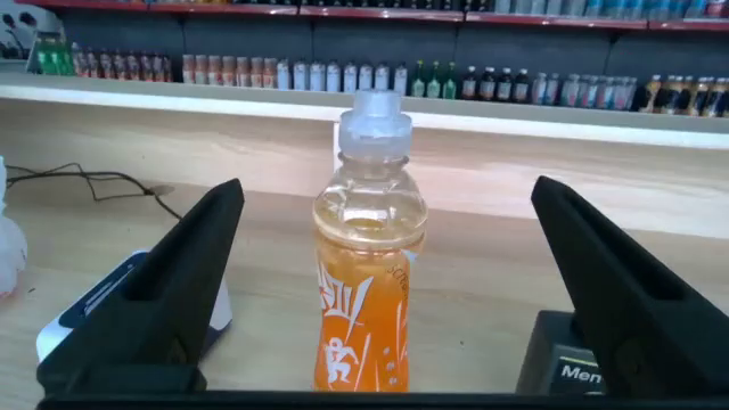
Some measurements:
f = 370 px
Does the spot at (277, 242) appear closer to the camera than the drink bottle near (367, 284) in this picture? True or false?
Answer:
false
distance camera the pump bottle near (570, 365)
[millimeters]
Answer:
196 mm, roughly.
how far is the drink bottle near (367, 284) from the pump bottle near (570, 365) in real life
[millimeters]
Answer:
Around 122 mm, point to point.
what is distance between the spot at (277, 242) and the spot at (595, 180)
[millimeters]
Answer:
roughly 450 mm
